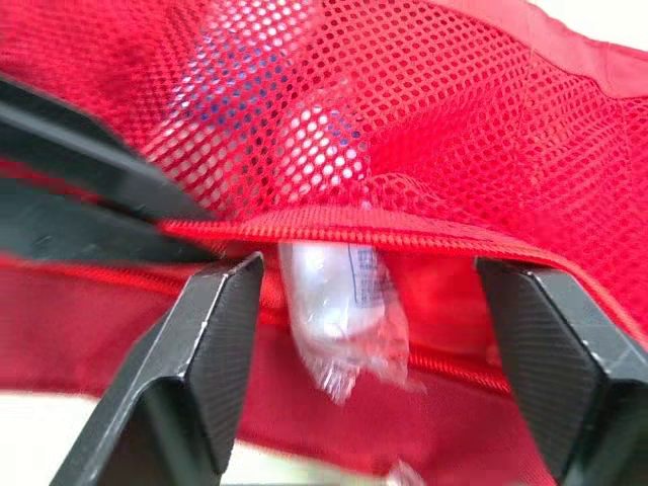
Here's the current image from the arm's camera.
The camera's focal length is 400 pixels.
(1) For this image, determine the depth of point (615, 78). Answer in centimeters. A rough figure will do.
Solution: 16 centimeters
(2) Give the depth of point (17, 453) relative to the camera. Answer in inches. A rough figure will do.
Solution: 4 inches
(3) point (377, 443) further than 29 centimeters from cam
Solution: no
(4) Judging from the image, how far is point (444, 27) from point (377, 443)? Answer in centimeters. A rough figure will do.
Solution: 14 centimeters
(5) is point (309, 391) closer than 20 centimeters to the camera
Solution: yes
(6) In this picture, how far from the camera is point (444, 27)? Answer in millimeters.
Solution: 137 millimeters
